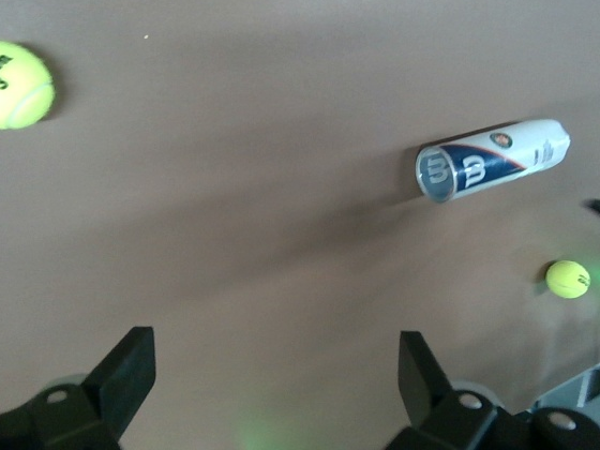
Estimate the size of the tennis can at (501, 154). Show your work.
Real span ≈ 22.6 cm
Edge pixels: (417, 177), (569, 136)
Span in the image = √((569 − 417)² + (177 − 136)²) = 157 px
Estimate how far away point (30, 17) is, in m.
0.351
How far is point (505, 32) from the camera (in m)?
0.553
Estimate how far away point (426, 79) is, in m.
0.529
